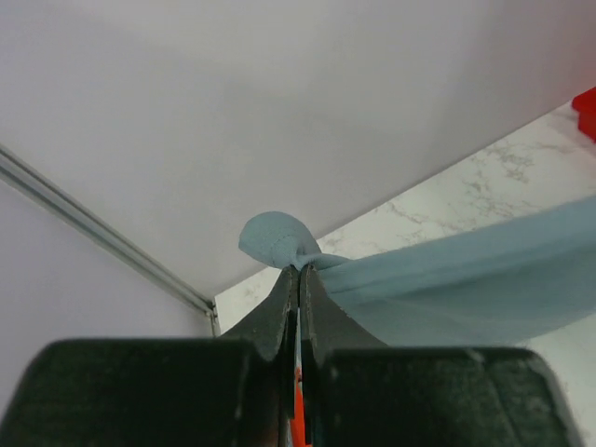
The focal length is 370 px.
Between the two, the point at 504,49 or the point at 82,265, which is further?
the point at 504,49

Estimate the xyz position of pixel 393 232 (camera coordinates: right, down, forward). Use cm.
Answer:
(19.9, 1.6, 80.7)

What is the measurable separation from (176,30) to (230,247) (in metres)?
0.45

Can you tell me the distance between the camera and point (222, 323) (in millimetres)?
844

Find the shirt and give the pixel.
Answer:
[279, 240]

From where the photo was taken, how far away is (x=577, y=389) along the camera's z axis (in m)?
0.52

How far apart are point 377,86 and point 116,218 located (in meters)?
0.54

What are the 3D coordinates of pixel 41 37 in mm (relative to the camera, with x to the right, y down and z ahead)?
(-337, -241, 465)

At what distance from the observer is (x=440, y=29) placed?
620 millimetres

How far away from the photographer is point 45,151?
556 millimetres

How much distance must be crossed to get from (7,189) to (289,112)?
0.45 m

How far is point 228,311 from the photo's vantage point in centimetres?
85.7

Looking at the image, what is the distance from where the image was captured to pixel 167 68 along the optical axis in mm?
534

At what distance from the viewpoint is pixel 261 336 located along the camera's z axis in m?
0.08

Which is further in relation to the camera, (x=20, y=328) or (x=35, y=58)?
(x=35, y=58)

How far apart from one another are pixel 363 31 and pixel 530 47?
1.187 ft

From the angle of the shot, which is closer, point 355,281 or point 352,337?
point 352,337

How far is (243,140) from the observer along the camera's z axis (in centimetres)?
65.0
